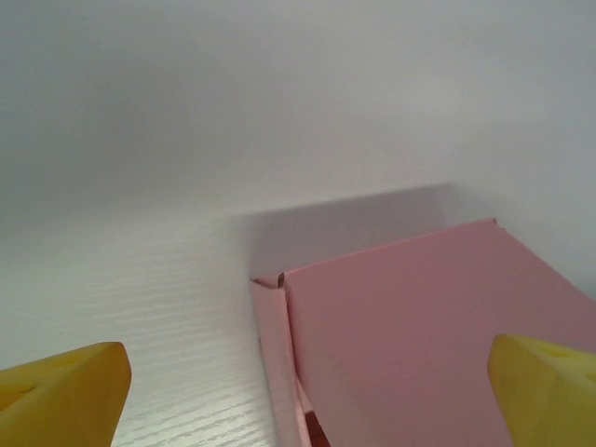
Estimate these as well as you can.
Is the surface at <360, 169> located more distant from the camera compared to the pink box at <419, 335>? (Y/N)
Y
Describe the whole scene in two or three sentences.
A pink, box-like object with a flap along its left edge sits on a pale surface with faint wood-like grain. Yellow gripper fingers show at the lower left and lower right corners. The rest of the view is mostly plain whitish-grey, with a soft shadow beside the pink object.
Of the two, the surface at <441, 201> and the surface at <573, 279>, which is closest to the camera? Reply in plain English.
Looks like the surface at <441, 201>.
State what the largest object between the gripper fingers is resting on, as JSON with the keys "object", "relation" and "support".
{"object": "pink box", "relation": "on", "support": "white surface"}
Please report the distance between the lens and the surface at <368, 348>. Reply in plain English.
About 14.3 centimetres.
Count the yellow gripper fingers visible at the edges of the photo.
Two yellow fingers
